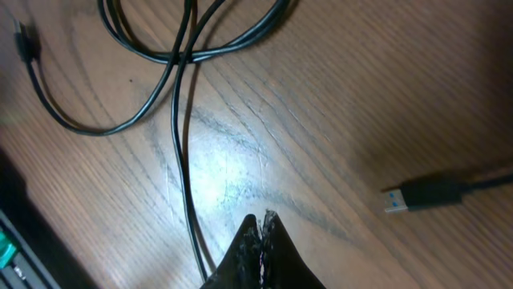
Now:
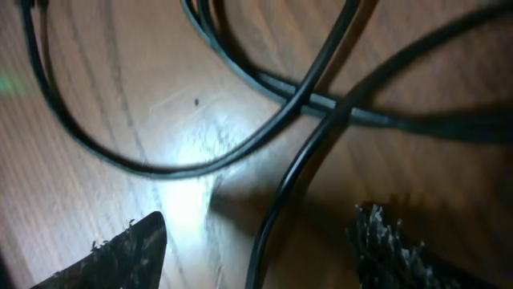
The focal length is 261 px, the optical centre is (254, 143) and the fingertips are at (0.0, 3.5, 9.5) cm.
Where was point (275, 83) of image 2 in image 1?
[163, 56]
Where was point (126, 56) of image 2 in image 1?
[89, 70]
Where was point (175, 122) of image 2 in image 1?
[123, 95]
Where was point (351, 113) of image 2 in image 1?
[192, 54]
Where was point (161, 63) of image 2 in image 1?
[108, 67]
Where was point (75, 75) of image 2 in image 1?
[65, 90]
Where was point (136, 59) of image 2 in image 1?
[95, 70]
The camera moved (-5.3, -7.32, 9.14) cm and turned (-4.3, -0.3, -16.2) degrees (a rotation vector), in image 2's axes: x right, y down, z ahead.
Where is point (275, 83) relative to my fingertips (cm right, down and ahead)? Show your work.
Same point in image 1: (163, 56)
Lens distortion: small
Without the rotation = (163, 56) rotated by (4.3, 0.3, 16.2) degrees = (193, 11)
Shift in x = 193 - 275 = -82 px
Pixels from centre = 193 - 254 = -61 px
Depth = (focal length · move right - pixels from centre · move ahead) / shift = (261 · (-5.3) - (-61) · 9.14) / (-82) = (-1383.3 - (-557.54)) / (-82) = -825.76 / (-82) = 10.1 cm
Right of the camera = (x - centre x) · depth / focal length = (275 - 254) · 10.1 / 261 = 0.8 cm
Down from the camera = (y - centre y) · depth / focal length = (83 - 143) · 10.1 / 261 = -2.3 cm
From the fingertips = (right, down, depth) - fingertips = (0.8, -2.3, 10.1) - (0.0, 3.5, 9.5) = (0.8, -5.8, 0.6) cm
Between the fingers? no
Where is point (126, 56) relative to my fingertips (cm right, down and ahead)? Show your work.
Same point in image 1: (89, 70)
Lens distortion: small
Without the rotation = (89, 70) rotated by (4.3, 0.3, 16.2) degrees = (116, 4)
Shift in y = 4 - 56 = -52 px
Pixels from centre = 4 - 143 = -139 px
Depth = (focal length · move down - pixels from centre · move ahead) / shift = (261 · (-7.32) - (-139) · 9.14) / (-52) = (-1910.52 - (-1270.46)) / (-52) = -640.06 / (-52) = 12.3 cm
Right of the camera = (x - centre x) · depth / focal length = (126 - 254) · 12.3 / 261 = -6.0 cm
Down from the camera = (y - centre y) · depth / focal length = (56 - 143) · 12.3 / 261 = -4.1 cm
From the fingertips = (right, down, depth) - fingertips = (-6.0, -4.1, 12.3) - (0.0, 3.5, 9.5) = (-6.0, -7.6, 2.8) cm
Between the fingers? no
